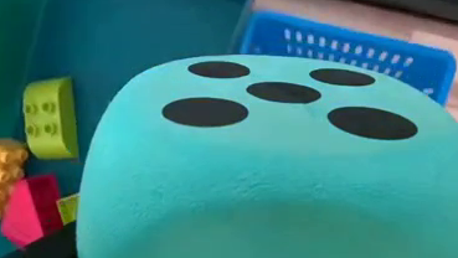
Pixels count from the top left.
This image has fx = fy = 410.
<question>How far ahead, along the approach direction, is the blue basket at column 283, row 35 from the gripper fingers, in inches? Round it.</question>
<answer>The approach depth from the fingertips to the blue basket at column 283, row 35 is about 6 in.</answer>
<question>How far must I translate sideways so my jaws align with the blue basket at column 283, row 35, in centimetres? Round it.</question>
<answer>Seen from the wrist camera, the blue basket at column 283, row 35 is offset from the fingertips by 2 cm right.</answer>
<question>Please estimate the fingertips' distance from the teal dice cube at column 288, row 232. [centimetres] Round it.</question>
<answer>Straight-line range from the fingertips to the teal dice cube at column 288, row 232: 5 cm.</answer>
